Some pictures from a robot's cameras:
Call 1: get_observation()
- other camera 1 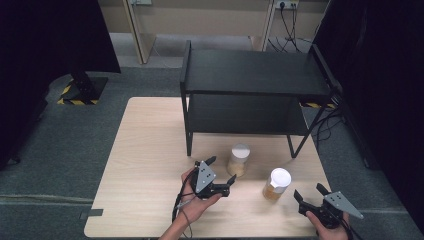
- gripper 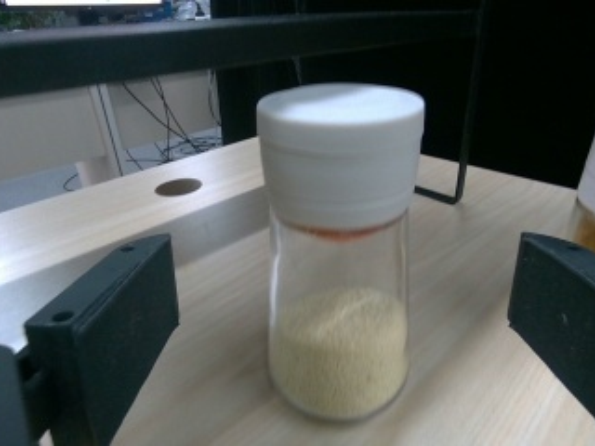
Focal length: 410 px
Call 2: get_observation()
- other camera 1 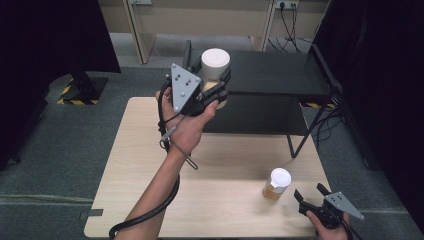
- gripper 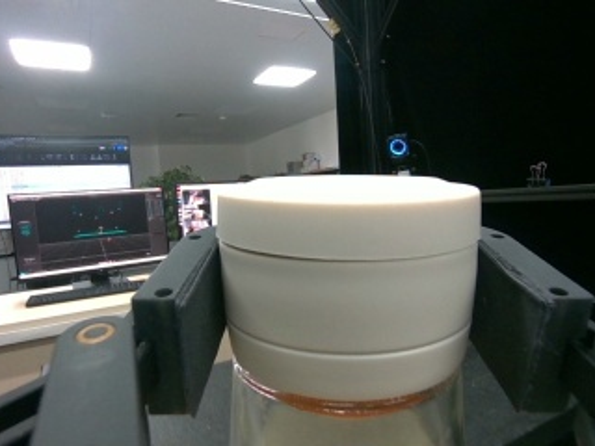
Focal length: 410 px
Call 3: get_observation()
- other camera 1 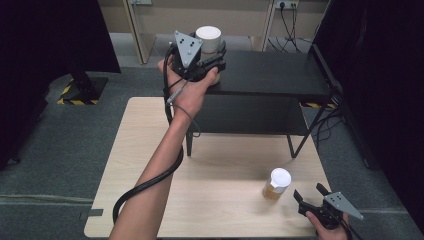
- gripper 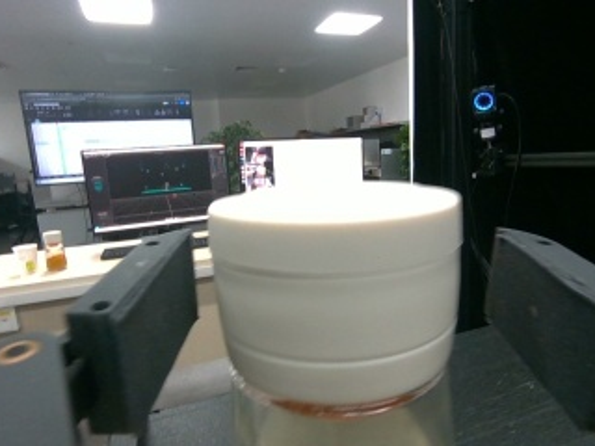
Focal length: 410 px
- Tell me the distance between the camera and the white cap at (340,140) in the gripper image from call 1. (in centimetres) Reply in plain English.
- The depth is 13 cm.
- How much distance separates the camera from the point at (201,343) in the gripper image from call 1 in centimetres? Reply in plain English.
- Its depth is about 27 cm.
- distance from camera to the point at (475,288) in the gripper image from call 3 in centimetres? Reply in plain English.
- It's roughly 117 cm from the lens.
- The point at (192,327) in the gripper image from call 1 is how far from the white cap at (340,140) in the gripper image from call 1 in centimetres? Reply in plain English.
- Roughly 21 cm in a straight line.
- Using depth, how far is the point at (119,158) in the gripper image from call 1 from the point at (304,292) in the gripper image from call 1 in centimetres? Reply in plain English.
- Around 139 cm.
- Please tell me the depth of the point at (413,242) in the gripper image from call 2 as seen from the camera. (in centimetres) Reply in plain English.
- Roughly 7 cm from the viewpoint.
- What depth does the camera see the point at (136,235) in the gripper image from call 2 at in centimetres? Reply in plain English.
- Somewhere near 166 cm.
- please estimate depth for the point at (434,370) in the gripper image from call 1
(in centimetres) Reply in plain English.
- About 24 cm.
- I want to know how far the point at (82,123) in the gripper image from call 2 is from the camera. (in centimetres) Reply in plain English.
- That's 396 cm.
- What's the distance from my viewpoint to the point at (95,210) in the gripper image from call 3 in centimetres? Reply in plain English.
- Depth: 156 cm.
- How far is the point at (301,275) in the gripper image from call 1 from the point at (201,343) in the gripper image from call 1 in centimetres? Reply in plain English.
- About 14 cm.
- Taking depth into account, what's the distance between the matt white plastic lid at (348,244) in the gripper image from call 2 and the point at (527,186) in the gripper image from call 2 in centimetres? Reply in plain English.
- Somewhere around 102 cm.
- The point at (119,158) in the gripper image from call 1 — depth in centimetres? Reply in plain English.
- That's 139 cm.
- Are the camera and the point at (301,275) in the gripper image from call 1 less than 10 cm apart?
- No.
